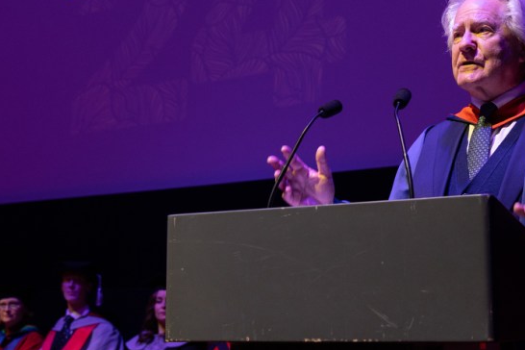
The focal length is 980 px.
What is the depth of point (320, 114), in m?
2.064
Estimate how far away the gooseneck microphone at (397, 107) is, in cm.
201.2
